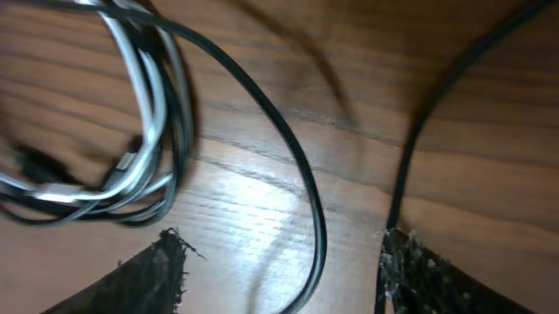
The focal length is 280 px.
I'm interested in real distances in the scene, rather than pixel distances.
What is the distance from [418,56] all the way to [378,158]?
49mm

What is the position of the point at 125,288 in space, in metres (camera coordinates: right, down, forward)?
(-0.033, 0.029, 0.060)

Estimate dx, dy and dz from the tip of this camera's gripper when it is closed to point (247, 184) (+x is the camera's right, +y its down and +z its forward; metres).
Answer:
(-0.016, -0.019, 0.061)

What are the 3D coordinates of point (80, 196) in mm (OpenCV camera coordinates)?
(-109, 23, 157)

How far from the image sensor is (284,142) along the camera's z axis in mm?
143

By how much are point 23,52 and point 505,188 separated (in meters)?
0.25

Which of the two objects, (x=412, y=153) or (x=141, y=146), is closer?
(x=412, y=153)

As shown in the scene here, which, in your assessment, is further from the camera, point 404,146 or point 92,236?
point 92,236

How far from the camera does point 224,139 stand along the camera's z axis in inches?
5.84

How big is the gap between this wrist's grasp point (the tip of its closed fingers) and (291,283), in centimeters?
9.1

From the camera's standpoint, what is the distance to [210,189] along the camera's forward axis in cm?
16.1

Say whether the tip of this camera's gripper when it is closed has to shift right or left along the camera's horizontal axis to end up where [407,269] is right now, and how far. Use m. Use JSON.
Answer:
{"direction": "right", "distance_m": 0.035}

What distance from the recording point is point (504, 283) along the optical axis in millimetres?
150

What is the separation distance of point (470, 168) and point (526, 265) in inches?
2.53

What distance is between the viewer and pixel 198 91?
14.2 centimetres

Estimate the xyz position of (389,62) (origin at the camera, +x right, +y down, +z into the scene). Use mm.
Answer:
(49, -41, 123)

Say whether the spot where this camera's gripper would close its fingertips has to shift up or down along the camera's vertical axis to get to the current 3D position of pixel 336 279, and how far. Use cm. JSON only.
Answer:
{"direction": "down", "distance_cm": 3.9}

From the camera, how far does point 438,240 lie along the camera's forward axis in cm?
14.8

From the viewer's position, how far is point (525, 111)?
121mm

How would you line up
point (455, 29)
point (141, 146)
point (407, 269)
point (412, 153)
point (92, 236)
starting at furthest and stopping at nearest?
point (92, 236) > point (141, 146) > point (412, 153) > point (455, 29) > point (407, 269)

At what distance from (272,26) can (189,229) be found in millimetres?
124

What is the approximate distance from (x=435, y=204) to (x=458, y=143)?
33 mm

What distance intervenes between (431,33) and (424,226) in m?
0.09

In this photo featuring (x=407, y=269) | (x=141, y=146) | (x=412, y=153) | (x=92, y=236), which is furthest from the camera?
(x=92, y=236)

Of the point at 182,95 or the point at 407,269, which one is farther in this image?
the point at 182,95

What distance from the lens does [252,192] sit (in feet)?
0.51

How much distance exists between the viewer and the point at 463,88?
4.79 inches
